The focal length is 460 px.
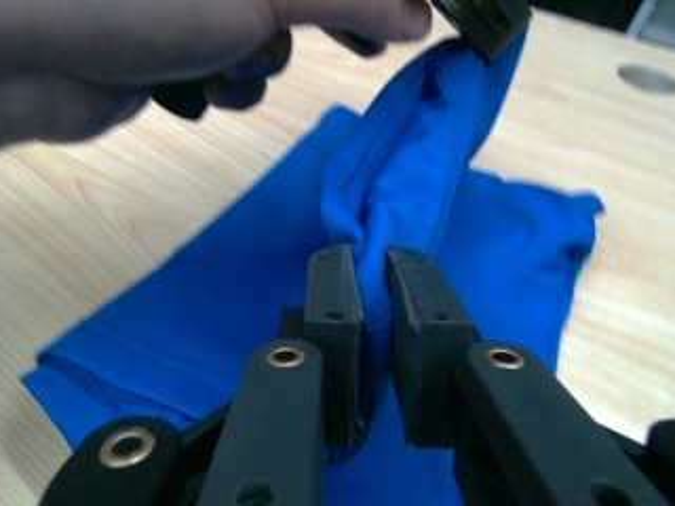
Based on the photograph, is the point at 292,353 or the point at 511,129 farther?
the point at 511,129

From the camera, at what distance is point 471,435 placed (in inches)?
2.69

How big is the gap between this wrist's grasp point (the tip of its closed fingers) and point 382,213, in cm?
2.0

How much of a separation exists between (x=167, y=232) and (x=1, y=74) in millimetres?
126

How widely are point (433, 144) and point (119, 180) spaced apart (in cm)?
18.4

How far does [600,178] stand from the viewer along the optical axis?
11.11 inches

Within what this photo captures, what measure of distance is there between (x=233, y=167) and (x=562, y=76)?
28.2 cm

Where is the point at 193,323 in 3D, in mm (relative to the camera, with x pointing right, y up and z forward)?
(-60, -29, 188)

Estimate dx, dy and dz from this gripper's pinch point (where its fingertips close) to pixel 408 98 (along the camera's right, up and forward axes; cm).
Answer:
(1.7, 6.1, 4.2)

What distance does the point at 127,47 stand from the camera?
10.6 cm

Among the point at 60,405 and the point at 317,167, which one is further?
the point at 317,167

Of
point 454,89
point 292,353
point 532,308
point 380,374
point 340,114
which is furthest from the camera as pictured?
point 340,114

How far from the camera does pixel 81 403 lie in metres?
0.16

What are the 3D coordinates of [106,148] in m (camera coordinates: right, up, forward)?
(-0.136, 0.061, 0.265)

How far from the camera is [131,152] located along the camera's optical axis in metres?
0.26

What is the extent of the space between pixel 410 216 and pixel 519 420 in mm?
71

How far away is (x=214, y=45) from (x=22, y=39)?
0.04m

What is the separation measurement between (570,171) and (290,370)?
273 mm

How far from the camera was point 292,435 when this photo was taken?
0.05 m

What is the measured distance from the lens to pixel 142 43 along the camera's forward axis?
106 millimetres

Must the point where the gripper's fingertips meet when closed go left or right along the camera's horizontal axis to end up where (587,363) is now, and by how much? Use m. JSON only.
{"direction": "right", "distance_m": 0.098}

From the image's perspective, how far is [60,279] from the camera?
0.20m

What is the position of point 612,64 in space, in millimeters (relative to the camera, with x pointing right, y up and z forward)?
(237, 163, 398)

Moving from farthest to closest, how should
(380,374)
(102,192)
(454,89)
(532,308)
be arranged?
1. (102,192)
2. (532,308)
3. (454,89)
4. (380,374)

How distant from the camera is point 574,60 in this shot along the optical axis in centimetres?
39.6

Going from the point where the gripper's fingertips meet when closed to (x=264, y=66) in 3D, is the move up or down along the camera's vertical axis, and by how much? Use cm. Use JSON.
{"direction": "up", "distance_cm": 7.0}

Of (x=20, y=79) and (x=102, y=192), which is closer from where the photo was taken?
(x=20, y=79)
